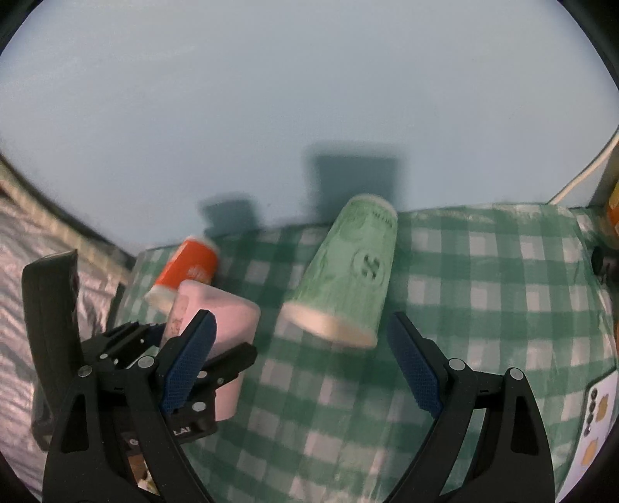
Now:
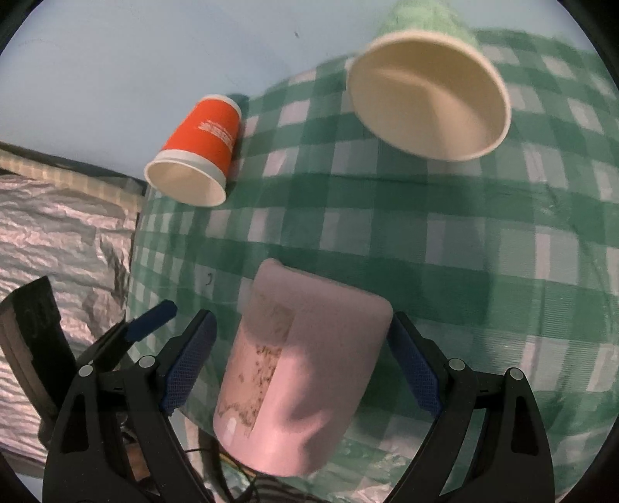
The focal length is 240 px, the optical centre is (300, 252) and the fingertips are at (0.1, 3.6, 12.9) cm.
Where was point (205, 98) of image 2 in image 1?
[191, 238]
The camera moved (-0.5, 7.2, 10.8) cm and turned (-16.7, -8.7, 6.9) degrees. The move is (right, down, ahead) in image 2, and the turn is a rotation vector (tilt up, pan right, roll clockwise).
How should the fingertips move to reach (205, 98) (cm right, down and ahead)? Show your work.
Same point in image 1: (191, 238)
Lens distortion: too large to triangulate
Depth by eye ~ 20.8 cm
Right of the camera ~ -10.5 cm
Down from the camera ~ -16.8 cm
Offset = (right, down, depth) - fingertips = (-10.5, -16.8, 20.8) - (0.1, 3.6, 12.9) = (-10.6, -20.4, 7.9) cm
Between the fingers? no
